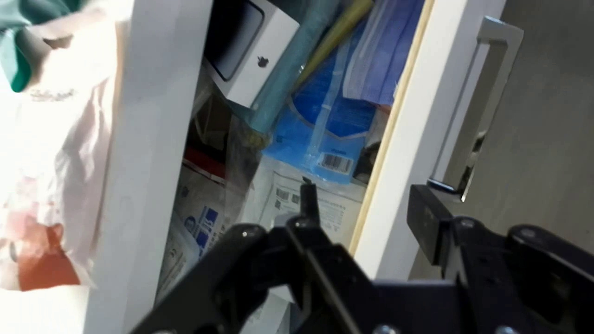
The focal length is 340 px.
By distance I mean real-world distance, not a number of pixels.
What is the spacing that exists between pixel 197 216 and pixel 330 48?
0.818 ft

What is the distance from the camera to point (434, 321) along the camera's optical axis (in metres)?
0.083

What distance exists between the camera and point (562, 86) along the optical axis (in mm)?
880

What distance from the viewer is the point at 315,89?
1.113 feet

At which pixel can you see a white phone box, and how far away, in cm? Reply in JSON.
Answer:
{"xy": [253, 56], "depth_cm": 33.0}

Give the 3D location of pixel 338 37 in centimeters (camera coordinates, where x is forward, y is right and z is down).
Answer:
(31.9, 3.7, -12.3)

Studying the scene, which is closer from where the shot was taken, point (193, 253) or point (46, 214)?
point (46, 214)

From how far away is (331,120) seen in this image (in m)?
0.326

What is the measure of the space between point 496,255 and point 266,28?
288mm

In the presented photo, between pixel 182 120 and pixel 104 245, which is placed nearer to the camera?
pixel 104 245

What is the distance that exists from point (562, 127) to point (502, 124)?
0.134 meters

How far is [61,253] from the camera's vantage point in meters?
0.261

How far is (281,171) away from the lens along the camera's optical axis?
348 mm

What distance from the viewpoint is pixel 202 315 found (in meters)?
0.083

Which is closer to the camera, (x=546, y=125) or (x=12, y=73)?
(x=12, y=73)

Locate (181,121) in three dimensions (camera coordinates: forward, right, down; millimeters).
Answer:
(329, -114, -45)

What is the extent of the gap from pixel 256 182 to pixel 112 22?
0.190 m

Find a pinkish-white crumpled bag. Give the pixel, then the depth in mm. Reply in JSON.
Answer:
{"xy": [60, 153], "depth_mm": 268}

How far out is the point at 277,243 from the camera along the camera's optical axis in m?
0.121
